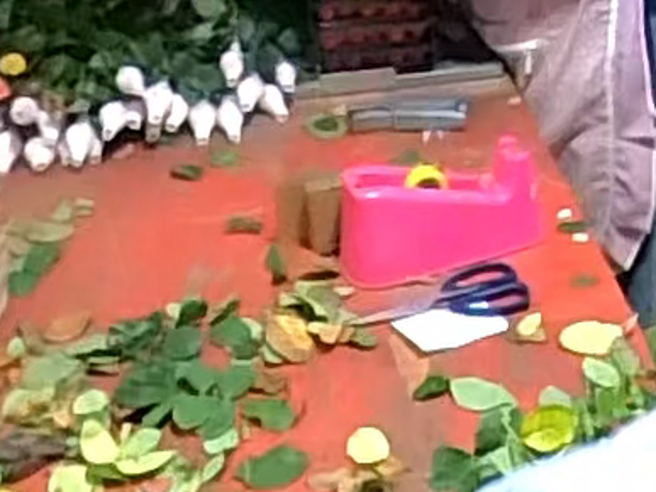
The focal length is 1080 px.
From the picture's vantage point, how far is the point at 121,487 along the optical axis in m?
0.870

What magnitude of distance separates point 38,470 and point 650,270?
945 mm

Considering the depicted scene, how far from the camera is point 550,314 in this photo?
101.0 centimetres

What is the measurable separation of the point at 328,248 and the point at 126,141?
37.7 centimetres

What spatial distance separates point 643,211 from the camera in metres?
1.495

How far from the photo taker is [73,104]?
1.382 m

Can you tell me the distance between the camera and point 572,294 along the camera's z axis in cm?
103.7

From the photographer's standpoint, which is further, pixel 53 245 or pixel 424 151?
pixel 424 151

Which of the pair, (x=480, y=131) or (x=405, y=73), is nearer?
(x=480, y=131)

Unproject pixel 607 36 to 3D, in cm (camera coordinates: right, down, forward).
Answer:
(37.1, -27.9, 140.8)

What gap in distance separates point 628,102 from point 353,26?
1.283ft

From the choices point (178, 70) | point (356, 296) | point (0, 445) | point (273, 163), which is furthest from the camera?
point (178, 70)

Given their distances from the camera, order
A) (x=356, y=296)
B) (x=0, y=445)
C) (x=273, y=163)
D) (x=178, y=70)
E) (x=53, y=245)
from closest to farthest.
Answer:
(x=0, y=445) → (x=356, y=296) → (x=53, y=245) → (x=273, y=163) → (x=178, y=70)

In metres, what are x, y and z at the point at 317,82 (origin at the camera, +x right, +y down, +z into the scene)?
(-0.014, -0.227, 1.504)

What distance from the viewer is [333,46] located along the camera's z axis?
150.1cm

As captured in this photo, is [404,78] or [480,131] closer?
[480,131]

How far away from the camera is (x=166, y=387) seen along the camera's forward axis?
3.150 ft

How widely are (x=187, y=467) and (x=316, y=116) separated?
2.204ft

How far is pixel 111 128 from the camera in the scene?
139.1 centimetres

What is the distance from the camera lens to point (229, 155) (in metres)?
1.387

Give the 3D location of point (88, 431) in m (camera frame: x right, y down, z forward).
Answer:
(-0.192, 0.150, 0.909)

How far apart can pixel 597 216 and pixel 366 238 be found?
0.586 meters

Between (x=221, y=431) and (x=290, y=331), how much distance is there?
0.434ft
